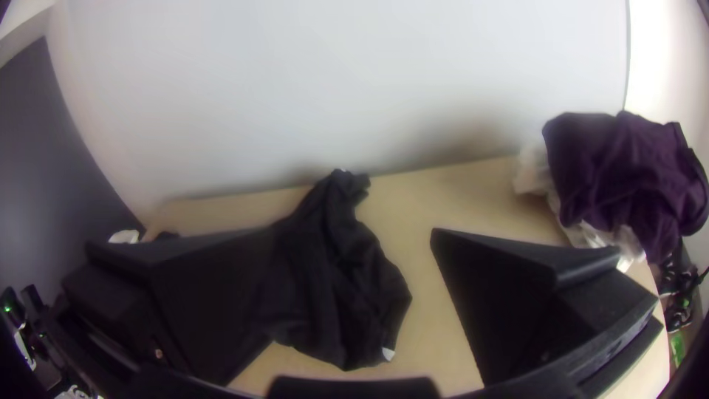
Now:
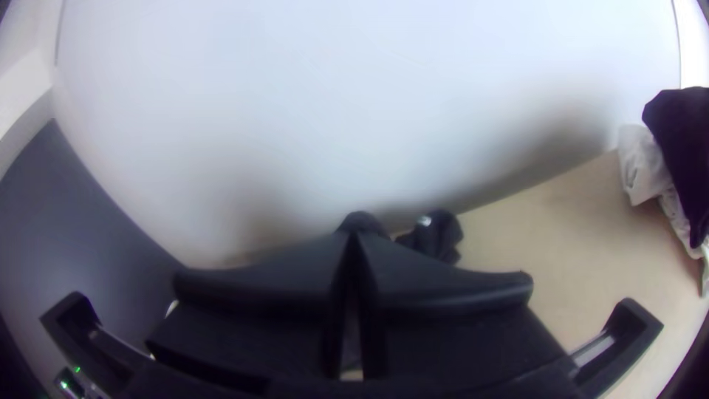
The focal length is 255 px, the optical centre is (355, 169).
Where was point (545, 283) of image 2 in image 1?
[425, 234]
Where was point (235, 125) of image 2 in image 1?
[214, 75]
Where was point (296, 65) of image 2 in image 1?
[275, 39]
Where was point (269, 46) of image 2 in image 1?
[260, 19]
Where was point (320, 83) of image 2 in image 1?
[289, 56]
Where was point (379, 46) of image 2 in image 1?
[339, 39]
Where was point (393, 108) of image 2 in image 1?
[338, 87]
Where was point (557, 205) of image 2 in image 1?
[450, 183]
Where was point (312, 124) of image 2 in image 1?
[275, 87]
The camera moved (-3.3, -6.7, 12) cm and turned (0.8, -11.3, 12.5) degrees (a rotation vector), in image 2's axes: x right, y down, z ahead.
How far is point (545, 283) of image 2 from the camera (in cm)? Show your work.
Same point in image 1: (425, 234)
Lens distortion: too large to triangulate
Estimated depth ≈ 21.8 cm
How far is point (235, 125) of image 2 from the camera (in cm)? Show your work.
Same point in image 1: (214, 75)
Lens distortion: too large to triangulate
Estimated depth ≈ 49.3 cm
